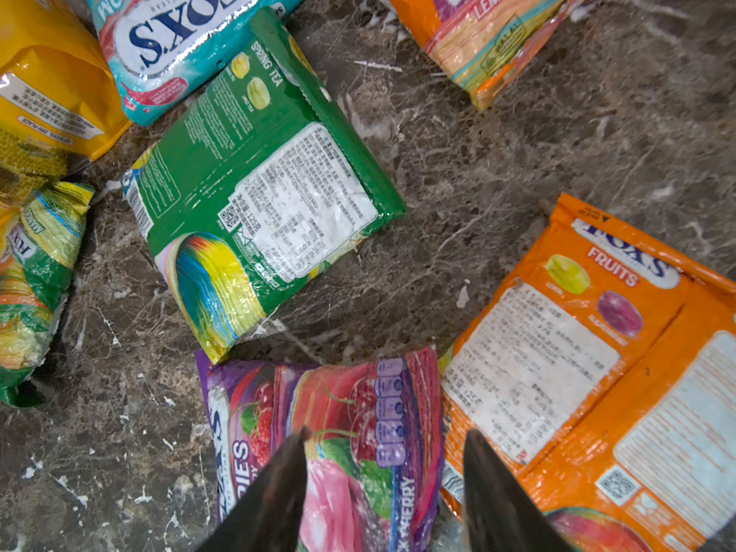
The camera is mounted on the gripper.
> Horizontal direction for moving the yellow packet located at 33,116 to the orange packet located at 589,300? (left/right)
right
> Which direction on screen, down or up, brings the orange packet located at 589,300 to the yellow packet located at 33,116?
up
